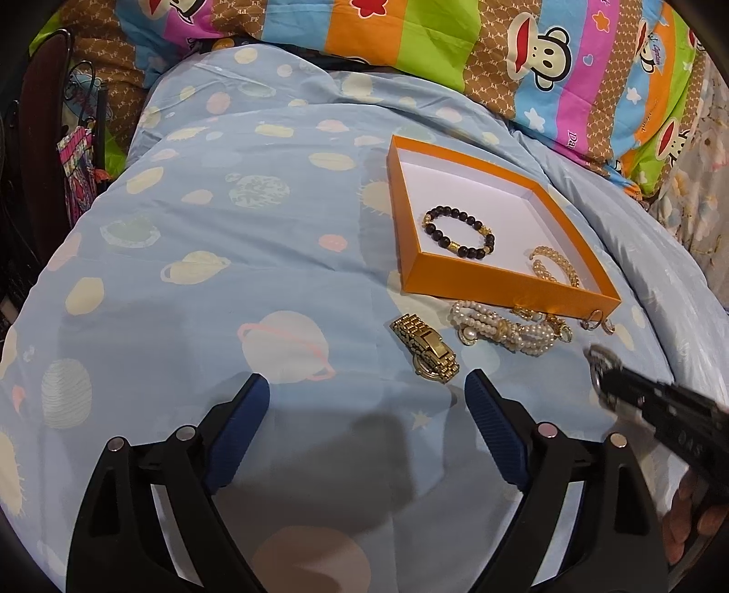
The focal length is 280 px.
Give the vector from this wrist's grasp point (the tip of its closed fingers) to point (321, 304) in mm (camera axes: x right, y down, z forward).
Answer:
(-23, -30, 20)

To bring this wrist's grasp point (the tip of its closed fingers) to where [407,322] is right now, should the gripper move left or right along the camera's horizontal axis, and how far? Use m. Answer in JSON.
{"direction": "right", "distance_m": 0.023}

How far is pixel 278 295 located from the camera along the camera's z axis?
0.489 feet

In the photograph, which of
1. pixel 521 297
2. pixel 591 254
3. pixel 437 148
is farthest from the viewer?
pixel 437 148

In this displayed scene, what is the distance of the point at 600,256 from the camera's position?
0.926 ft

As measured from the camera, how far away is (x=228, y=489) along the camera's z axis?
83 mm

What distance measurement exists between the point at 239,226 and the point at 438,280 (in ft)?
0.452

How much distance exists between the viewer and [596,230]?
12.64 inches

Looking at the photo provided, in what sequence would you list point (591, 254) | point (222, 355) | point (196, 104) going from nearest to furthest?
1. point (222, 355)
2. point (591, 254)
3. point (196, 104)

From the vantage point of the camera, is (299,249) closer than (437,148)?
Yes

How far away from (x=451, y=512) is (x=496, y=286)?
0.428 feet

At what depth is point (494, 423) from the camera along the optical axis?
0.083 metres

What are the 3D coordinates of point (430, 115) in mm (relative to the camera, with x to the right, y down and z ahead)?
(110, -298, 384)

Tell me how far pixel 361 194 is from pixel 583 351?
0.742 feet

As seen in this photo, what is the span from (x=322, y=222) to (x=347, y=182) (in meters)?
0.068

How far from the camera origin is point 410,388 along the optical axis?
0.424 ft

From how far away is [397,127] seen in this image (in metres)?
0.372

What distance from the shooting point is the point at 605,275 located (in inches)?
7.59

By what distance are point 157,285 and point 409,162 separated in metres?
0.280

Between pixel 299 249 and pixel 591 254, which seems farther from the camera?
pixel 591 254

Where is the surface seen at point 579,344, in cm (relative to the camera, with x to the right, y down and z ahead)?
(16.7, 3.7, 16.8)

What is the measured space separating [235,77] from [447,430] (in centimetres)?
59.3

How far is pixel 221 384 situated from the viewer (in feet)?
0.365

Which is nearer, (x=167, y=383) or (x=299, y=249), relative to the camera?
(x=167, y=383)

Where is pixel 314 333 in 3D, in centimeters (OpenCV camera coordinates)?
(-2.5, 1.9, 13.9)

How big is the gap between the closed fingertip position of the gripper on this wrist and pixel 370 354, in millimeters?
10

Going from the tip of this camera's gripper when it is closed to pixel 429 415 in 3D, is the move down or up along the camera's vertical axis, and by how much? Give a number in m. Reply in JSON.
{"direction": "down", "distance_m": 0.022}
